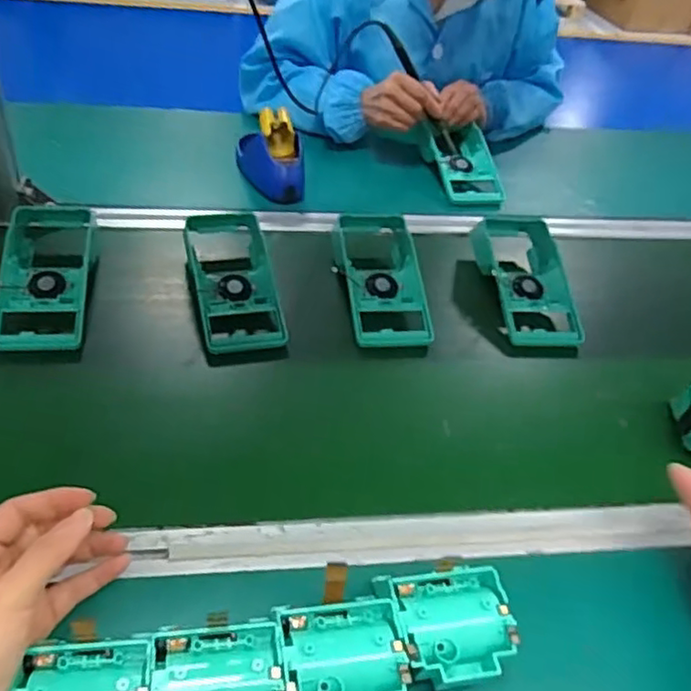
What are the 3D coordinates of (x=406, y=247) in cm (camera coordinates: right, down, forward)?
(6.8, -11.0, 72.5)

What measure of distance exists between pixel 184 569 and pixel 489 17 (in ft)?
3.069

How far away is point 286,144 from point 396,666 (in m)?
0.650

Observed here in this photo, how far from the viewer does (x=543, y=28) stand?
1.096 metres

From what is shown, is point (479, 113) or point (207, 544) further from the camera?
point (479, 113)

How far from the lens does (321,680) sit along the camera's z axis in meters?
0.358

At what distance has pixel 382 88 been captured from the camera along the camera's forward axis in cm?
89.4

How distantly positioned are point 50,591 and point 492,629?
10.98 inches

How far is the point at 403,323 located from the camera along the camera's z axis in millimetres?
652

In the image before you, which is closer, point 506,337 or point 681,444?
point 681,444

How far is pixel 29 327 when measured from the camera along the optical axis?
58.5 cm

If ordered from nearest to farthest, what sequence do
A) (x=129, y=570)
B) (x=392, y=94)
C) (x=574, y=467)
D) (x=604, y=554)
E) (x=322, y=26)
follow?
(x=129, y=570), (x=604, y=554), (x=574, y=467), (x=392, y=94), (x=322, y=26)

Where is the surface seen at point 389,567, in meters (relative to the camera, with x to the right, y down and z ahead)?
(0.031, 0.158, 0.451)

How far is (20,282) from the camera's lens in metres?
0.609

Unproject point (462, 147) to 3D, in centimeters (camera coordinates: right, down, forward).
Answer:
(17.5, -29.8, 97.7)

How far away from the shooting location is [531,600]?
17.99 inches

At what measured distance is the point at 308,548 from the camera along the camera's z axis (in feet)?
1.543

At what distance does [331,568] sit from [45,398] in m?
0.329

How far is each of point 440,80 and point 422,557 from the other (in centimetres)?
81.7

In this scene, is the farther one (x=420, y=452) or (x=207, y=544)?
(x=420, y=452)

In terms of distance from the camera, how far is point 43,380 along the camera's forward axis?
0.567 meters

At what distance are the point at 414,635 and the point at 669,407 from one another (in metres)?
0.387

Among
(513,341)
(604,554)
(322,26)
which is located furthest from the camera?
(322,26)
